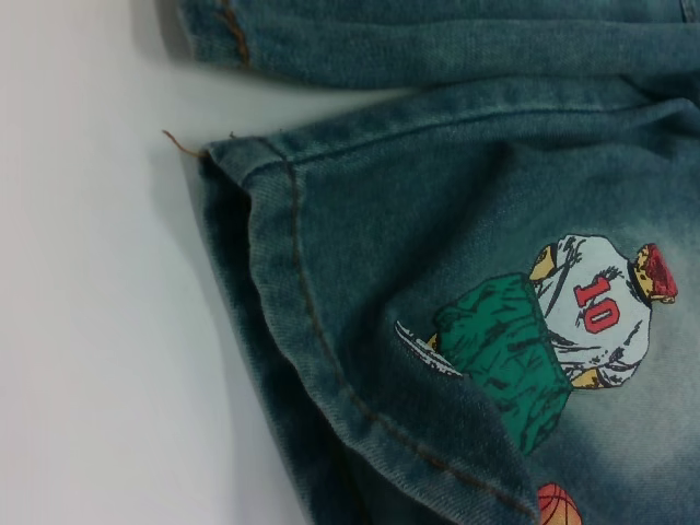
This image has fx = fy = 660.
1. From the camera, how far is the surface at <74, 347> in cm? Format: JSON
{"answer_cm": 16.0}
2. Between the surface at <49, 213> and the surface at <290, 39>, which is nearer the lens? Format: JSON
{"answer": "surface at <49, 213>"}
3. Estimate the distance from the camera to the surface at <545, 427>. (Unit: cm) Format: JSON
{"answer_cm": 23.4}
4. Can you tell how far the surface at <196, 96> is from the camera in cm? Format: JSON
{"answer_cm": 18.9}
5. Who's farther from the camera here, the surface at <65, 85> or the surface at <578, 258>? Format: JSON
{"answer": "surface at <578, 258>"}
6. How far is it from the surface at <65, 85> over to the surface at <74, 347> in cm? Format: JSON
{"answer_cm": 6.6}
7. What distance separates the surface at <545, 427> from the surface at <196, 96> in cm? Format: JSON
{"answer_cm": 15.9}
8. How long would a straight line from the surface at <49, 213> to the surface at <578, 258> be in cm? Format: JSON
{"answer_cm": 19.0}
